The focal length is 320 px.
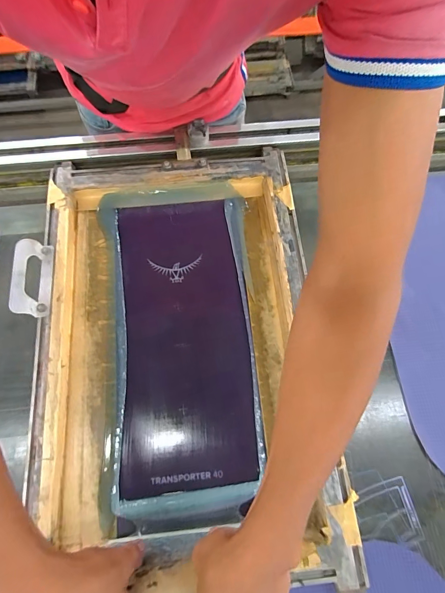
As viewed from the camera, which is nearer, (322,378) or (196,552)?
(322,378)

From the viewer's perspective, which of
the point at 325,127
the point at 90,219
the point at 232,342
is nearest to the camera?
the point at 325,127

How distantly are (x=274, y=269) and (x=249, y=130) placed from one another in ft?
0.916

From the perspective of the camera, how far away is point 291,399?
0.871 ft

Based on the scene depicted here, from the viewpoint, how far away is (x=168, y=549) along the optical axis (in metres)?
0.348

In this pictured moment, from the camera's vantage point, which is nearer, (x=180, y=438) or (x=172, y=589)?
(x=172, y=589)

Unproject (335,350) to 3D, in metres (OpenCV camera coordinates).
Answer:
(0.087, 0.041, 0.245)

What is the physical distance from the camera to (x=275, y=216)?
533 mm

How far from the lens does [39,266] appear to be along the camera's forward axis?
496 mm

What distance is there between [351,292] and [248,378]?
0.274 m

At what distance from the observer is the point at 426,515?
426 mm

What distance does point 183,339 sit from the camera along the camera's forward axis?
497mm

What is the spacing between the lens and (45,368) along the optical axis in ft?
1.478

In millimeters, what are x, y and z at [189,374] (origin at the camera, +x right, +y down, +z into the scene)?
(-49, 117, 481)

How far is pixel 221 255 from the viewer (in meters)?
0.537

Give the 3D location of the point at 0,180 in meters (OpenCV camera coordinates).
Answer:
(-0.408, -0.214, 0.581)

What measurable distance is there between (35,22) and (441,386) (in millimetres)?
705

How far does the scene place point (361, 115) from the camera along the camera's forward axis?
7.76 inches

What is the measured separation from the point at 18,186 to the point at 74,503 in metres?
0.527

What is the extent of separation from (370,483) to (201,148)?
596 millimetres

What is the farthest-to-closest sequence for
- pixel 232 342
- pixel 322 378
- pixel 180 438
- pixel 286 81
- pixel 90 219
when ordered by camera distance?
pixel 286 81, pixel 90 219, pixel 232 342, pixel 180 438, pixel 322 378

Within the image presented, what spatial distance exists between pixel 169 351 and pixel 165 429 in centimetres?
11.2
